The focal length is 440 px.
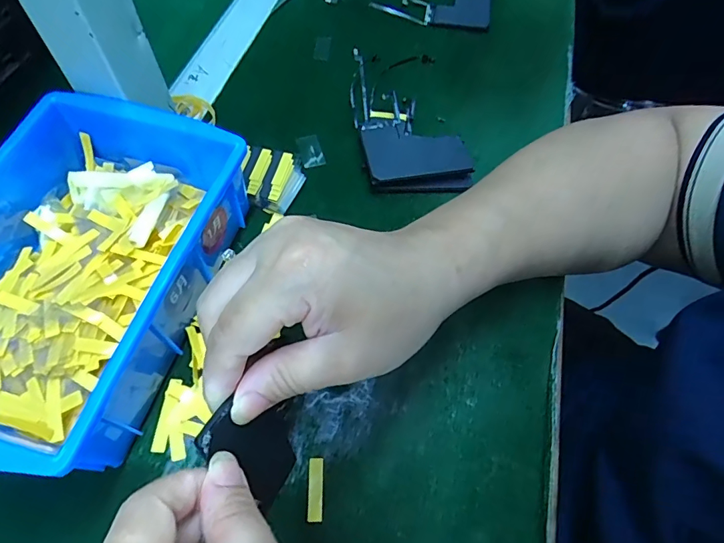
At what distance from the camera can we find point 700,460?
0.21 metres

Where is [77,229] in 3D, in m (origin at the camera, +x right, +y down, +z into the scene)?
(-0.182, -0.027, 0.285)

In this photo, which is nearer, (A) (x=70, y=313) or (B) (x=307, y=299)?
(B) (x=307, y=299)

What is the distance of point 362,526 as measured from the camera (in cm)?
22.4

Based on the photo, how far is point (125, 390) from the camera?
0.844ft

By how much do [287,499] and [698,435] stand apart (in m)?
0.20

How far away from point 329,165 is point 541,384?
215mm

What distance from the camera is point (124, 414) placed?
0.813 ft

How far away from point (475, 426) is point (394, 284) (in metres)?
0.13

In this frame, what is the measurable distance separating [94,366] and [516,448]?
0.23 m

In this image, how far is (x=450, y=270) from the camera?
0.19m

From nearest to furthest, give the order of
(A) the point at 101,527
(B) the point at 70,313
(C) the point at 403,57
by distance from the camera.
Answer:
(A) the point at 101,527, (B) the point at 70,313, (C) the point at 403,57

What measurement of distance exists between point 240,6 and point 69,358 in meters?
0.38

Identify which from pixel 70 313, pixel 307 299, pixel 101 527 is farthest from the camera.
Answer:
pixel 70 313

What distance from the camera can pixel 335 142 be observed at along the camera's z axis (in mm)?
354

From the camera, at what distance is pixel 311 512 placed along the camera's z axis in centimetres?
22.6

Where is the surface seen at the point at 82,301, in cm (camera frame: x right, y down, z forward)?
(-15.7, 1.7, 25.0)

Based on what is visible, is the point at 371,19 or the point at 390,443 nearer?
the point at 390,443

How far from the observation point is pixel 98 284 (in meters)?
0.26

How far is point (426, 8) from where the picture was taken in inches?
17.87

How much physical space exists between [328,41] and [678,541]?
1.424ft

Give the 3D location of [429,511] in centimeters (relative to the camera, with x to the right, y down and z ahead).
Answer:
(3.5, 12.4, 22.8)

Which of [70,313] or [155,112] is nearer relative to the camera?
[70,313]
